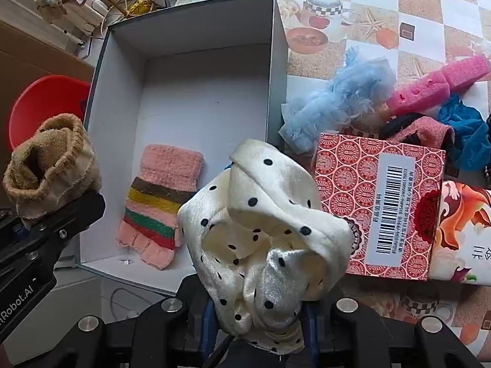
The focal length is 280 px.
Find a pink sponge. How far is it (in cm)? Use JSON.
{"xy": [429, 91], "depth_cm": 22.7}
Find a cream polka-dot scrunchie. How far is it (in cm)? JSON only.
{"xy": [264, 247], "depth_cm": 8.5}
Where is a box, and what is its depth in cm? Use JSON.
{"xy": [383, 186], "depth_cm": 14.3}
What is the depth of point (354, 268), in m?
0.142
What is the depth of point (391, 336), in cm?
6.7
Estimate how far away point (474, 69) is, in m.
0.223
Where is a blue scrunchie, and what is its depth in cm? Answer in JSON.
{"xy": [469, 153], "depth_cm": 21.1}
